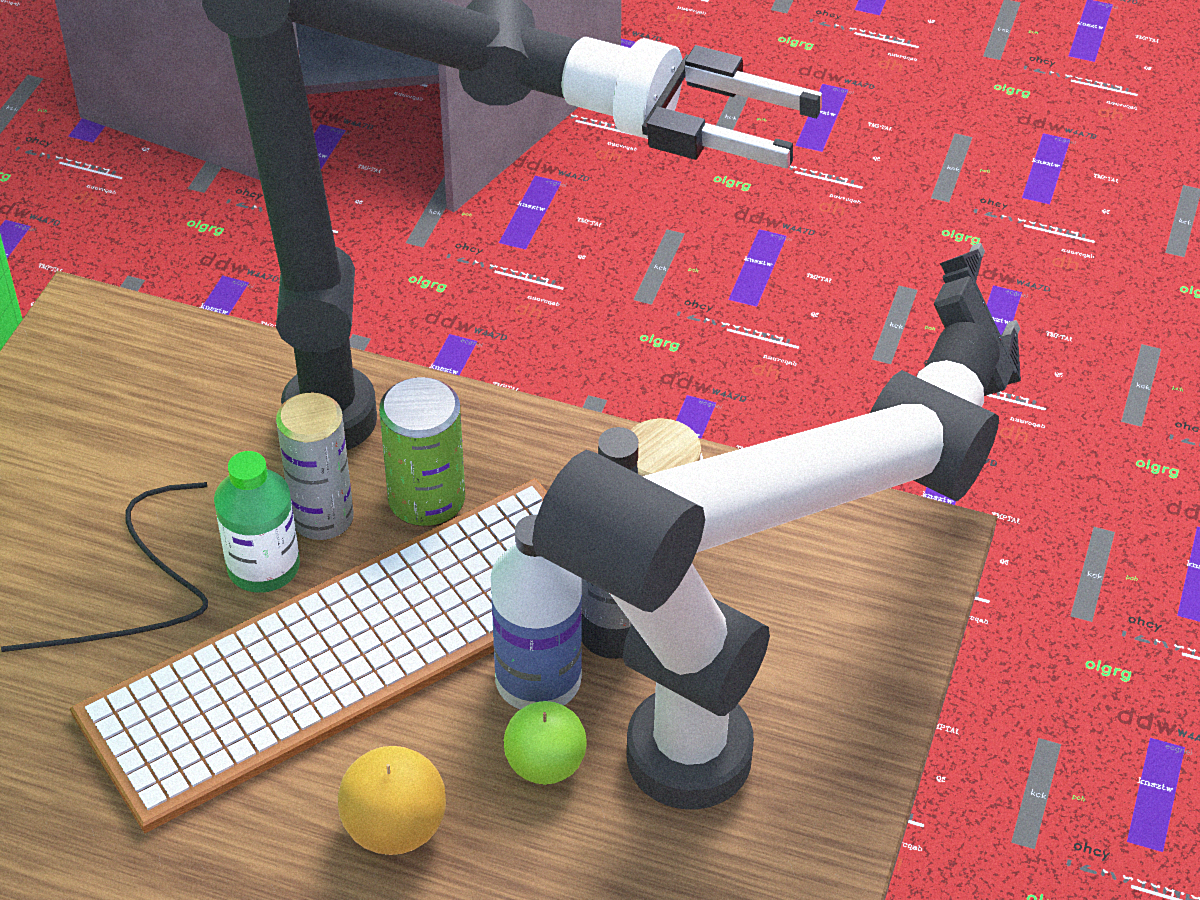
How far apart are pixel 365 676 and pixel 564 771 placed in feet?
0.615

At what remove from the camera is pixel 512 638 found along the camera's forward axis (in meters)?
1.742

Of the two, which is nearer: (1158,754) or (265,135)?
(265,135)

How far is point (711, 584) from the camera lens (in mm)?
1894

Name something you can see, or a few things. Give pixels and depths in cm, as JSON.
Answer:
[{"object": "can", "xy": [423, 451], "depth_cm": 185.5}]

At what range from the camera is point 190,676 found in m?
1.808

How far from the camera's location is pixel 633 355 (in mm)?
3208

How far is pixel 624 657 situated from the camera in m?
1.664

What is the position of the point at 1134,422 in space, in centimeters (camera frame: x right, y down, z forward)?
(73.4, -3.8, 313.2)

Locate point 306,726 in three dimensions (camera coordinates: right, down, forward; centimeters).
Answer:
(-22.9, 21.6, 177.9)

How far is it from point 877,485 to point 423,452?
404 mm

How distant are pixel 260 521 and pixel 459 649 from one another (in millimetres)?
189

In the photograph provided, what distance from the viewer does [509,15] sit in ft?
6.042

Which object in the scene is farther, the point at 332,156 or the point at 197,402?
the point at 332,156

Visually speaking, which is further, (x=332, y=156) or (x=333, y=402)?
(x=332, y=156)

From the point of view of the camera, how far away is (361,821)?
167.7 centimetres

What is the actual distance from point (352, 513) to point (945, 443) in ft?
1.703

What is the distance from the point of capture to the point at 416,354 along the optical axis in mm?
3206
